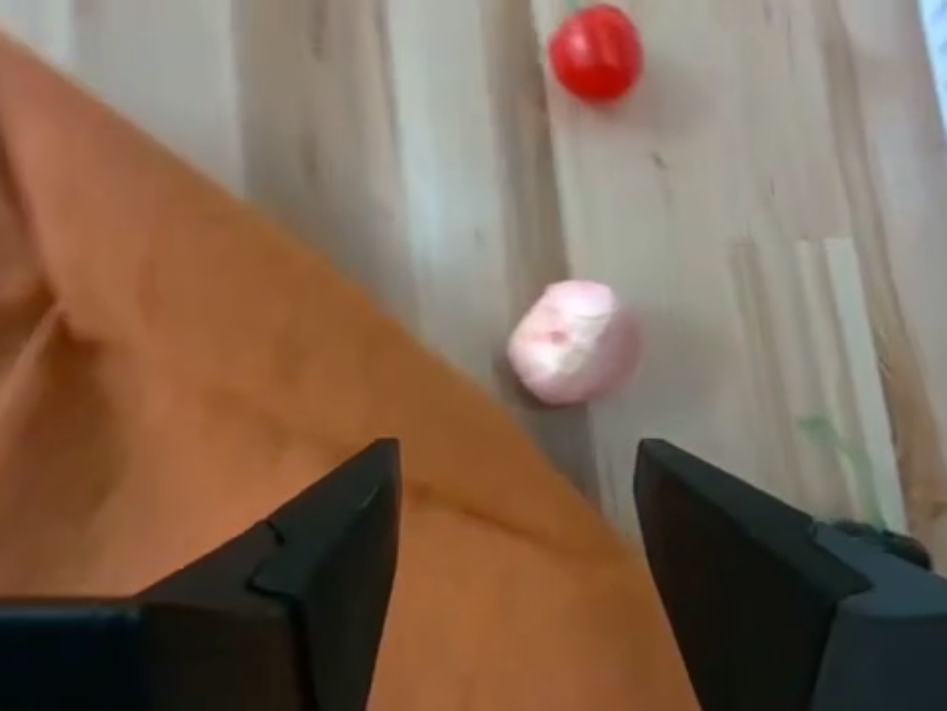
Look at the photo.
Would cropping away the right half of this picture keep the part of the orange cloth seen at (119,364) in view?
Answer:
Yes
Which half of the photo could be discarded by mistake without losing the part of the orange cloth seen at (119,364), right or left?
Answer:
Right
